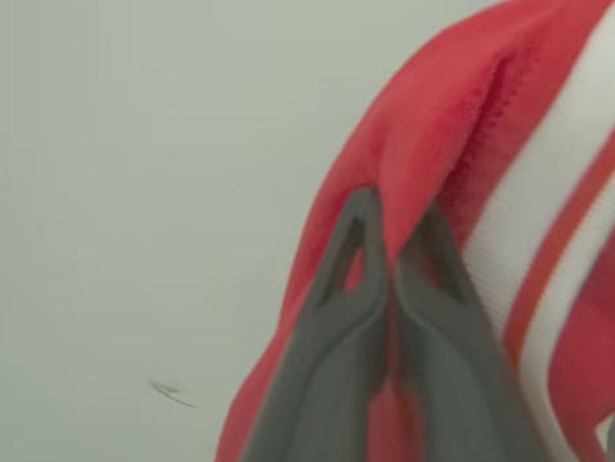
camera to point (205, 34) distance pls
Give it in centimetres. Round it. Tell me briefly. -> 47cm.
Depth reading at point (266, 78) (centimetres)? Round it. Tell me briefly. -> Estimated at 49cm.
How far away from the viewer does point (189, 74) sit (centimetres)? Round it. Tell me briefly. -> About 48cm from the camera.
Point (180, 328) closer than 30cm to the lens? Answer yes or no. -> no
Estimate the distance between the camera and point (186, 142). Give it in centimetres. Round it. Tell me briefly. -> Maybe 50cm.
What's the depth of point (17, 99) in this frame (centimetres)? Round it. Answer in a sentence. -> I'd say 45cm.
